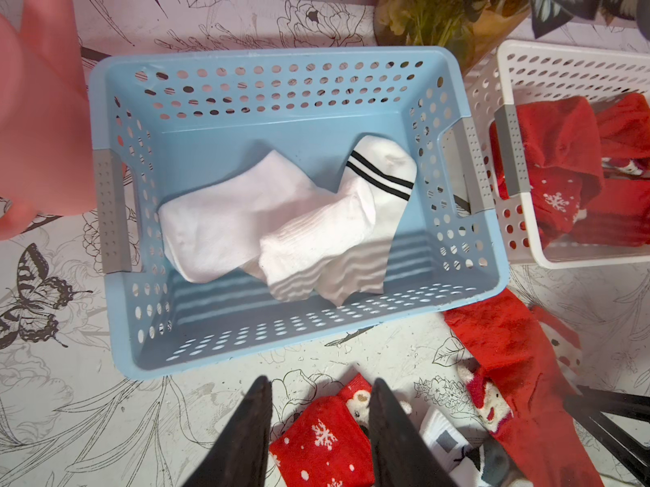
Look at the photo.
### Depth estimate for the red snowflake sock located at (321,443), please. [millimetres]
From the viewpoint of this photo, the red snowflake sock located at (321,443) is 240 mm away.

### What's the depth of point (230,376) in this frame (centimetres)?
Point (230,376) has a depth from the camera of 25.4 cm.

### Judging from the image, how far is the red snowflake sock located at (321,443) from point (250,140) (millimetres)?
Measured point to point, the red snowflake sock located at (321,443) and point (250,140) are 277 mm apart.

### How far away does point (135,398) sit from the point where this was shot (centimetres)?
Looking through the camera, point (135,398) is about 23.7 cm away.

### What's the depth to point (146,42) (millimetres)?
In camera coordinates, point (146,42) has a depth of 278 mm.

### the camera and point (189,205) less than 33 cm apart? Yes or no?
yes

